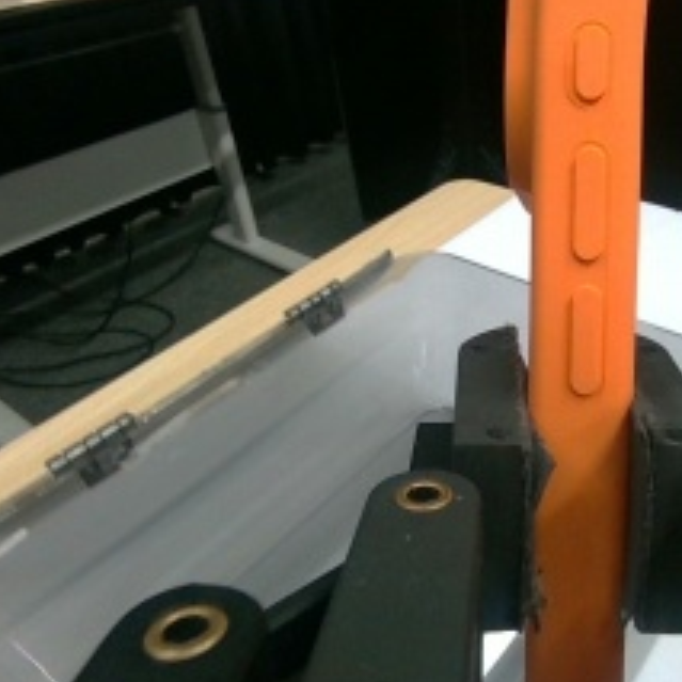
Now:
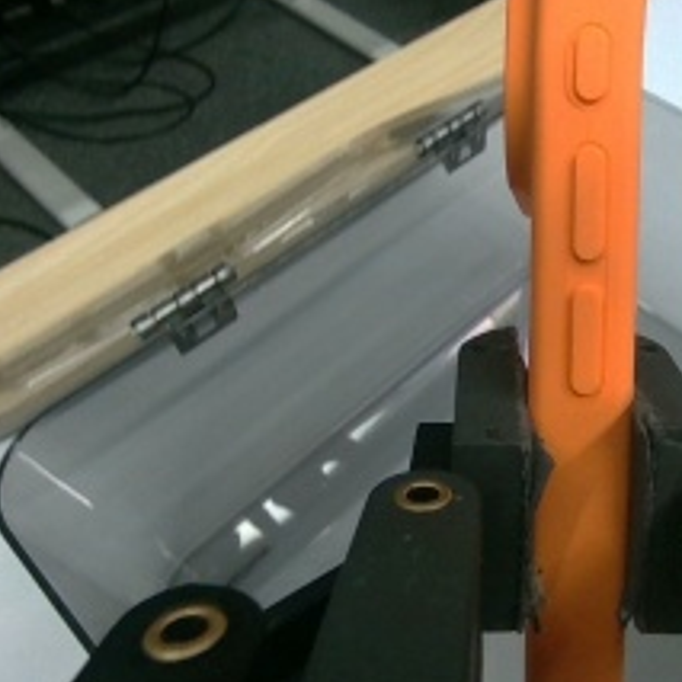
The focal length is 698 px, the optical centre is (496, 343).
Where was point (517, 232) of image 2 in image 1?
[398, 387]
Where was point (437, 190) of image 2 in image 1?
[313, 353]
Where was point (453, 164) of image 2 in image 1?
[317, 328]
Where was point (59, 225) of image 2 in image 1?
hidden
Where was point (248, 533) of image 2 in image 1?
hidden
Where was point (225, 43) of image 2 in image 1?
[184, 286]
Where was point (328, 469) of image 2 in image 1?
hidden
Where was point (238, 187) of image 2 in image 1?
[168, 386]
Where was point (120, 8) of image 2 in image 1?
[87, 267]
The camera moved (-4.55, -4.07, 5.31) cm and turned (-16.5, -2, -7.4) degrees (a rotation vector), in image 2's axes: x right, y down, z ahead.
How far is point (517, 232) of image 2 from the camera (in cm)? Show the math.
Match in image 1: (398, 387)
Lens distortion: small
With the camera's turn undone = (398, 387) rotated by (16.5, 2, 7.4) degrees = (429, 172)
Parallax in x = 429 - 517 = -88 px
Pixels from centre = 429 - 496 = -67 px
Depth = (focal length * move right - pixels from centre * move ahead) / parallax = (698 * (-4.55) - (-67) * 5.31) / (-88) = (-3175.9 - (-355.77)) / (-88) = -2820.13 / (-88) = 32.0 cm
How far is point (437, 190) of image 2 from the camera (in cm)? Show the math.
Match in image 1: (313, 353)
Lens distortion: small
With the camera's turn undone = (313, 353) rotated by (16.5, 2, 7.4) degrees = (345, 125)
Parallax in x = 345 - 437 = -92 px
Pixels from centre = 345 - 496 = -151 px
Depth = (focal length * move right - pixels from centre * move ahead) / parallax = (698 * (-4.55) - (-151) * 5.31) / (-92) = (-3175.9 - (-801.81)) / (-92) = -2374.09 / (-92) = 25.8 cm
